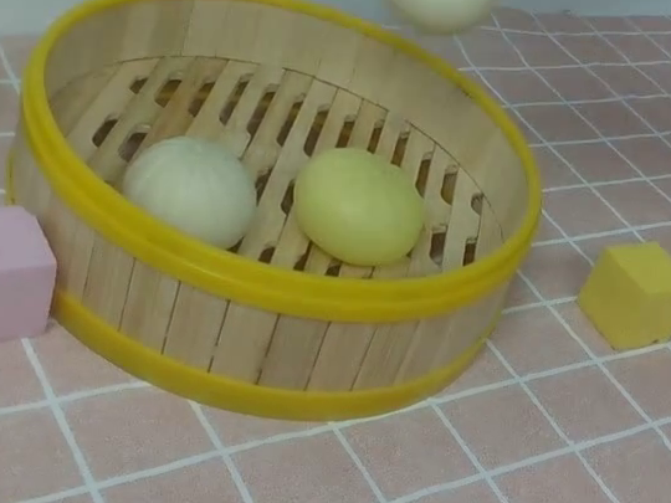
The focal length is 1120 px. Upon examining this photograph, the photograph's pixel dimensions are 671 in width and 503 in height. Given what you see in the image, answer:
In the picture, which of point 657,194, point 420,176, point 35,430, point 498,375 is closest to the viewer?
point 35,430

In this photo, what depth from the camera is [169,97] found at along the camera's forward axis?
0.536 metres

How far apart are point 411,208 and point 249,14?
15.0 centimetres

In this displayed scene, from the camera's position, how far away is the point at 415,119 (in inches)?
22.32

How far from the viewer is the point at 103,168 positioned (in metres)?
0.466

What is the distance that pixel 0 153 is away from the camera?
0.502m

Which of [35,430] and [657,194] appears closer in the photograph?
[35,430]

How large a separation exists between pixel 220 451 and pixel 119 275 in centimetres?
7.3

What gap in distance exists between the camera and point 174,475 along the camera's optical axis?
0.392m

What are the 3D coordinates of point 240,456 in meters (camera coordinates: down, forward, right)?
(0.074, 0.406, -0.034)

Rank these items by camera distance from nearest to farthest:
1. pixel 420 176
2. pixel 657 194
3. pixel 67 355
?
pixel 67 355 < pixel 420 176 < pixel 657 194

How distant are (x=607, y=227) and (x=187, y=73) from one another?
0.237 metres

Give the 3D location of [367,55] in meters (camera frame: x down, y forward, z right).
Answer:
(-0.099, 0.567, 0.016)

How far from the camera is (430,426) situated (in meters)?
0.445

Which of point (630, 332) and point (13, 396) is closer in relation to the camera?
point (13, 396)

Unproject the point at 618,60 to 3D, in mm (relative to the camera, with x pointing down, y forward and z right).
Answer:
(-135, 787, 200)

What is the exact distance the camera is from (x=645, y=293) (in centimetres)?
49.9

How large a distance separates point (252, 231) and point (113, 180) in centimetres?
6.0

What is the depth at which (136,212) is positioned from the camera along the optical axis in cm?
39.0

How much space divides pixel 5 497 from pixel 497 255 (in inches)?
7.77

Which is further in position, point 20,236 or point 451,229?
point 451,229

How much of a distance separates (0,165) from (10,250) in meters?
0.103

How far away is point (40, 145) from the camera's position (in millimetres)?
415
